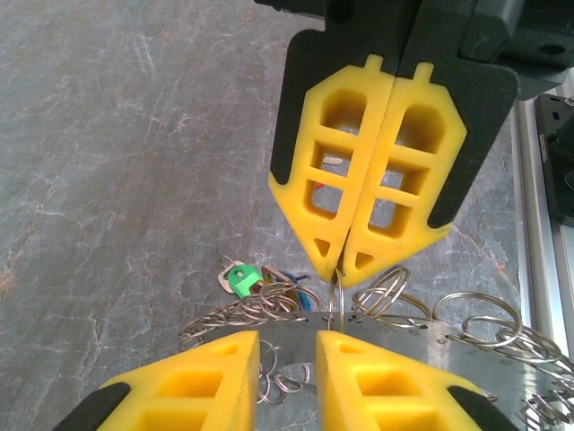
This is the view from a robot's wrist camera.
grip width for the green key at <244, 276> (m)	0.023
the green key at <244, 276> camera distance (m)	0.259
